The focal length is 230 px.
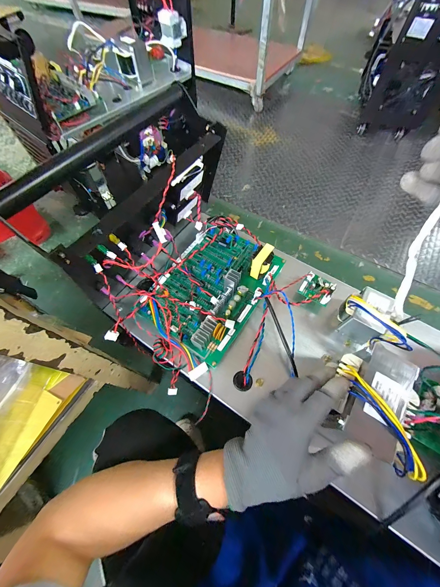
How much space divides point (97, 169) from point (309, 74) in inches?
67.61

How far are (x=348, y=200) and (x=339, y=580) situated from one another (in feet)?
4.144

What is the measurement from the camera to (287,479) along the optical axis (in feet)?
0.714

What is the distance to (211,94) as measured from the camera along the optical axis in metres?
1.519

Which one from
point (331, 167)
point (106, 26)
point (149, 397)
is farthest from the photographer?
point (106, 26)

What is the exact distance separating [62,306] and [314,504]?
3.007 feet

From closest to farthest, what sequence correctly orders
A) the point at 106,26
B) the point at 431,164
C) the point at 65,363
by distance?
1. the point at 431,164
2. the point at 65,363
3. the point at 106,26

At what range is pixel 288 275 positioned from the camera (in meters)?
0.481

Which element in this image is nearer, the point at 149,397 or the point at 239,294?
the point at 239,294

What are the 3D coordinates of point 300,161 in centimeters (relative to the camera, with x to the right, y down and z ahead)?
(44.9, -73.6, 129.7)

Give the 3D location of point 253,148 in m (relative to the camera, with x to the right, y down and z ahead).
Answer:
(0.192, -0.831, 1.332)

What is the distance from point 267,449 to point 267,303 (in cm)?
20.5

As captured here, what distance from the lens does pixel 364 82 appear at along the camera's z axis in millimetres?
1395

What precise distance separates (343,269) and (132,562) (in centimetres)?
98.7

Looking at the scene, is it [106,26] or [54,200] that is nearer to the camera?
[54,200]

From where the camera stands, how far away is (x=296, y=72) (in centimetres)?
163.7

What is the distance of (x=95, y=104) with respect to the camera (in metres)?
0.726

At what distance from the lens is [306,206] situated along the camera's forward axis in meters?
1.117

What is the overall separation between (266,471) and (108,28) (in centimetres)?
274.3

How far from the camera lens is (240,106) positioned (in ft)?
4.915

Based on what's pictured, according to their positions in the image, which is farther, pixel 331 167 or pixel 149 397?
pixel 331 167

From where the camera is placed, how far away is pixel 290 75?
5.382ft

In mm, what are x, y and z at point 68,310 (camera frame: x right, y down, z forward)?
(-535, 60, 816)
